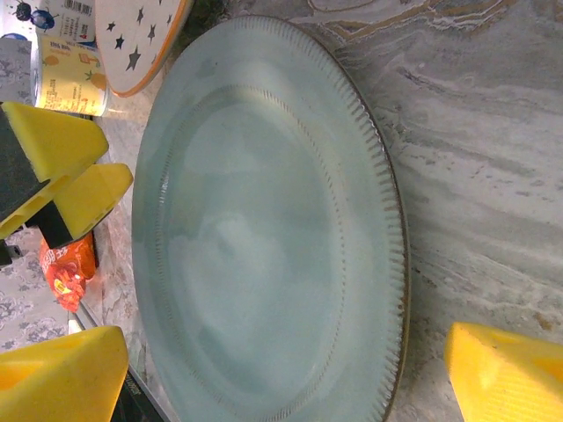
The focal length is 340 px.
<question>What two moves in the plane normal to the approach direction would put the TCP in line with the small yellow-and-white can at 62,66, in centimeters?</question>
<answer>22.0 centimetres left, 5.8 centimetres up.</answer>
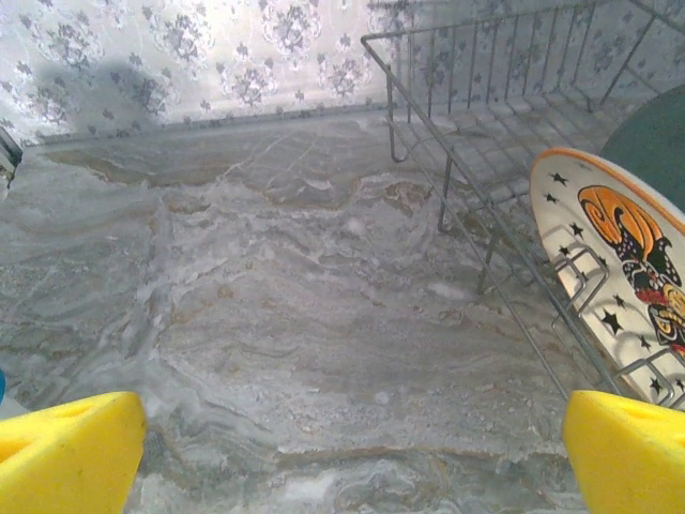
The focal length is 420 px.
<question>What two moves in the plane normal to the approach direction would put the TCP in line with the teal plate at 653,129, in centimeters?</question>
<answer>19.1 centimetres right, 3.2 centimetres up.</answer>
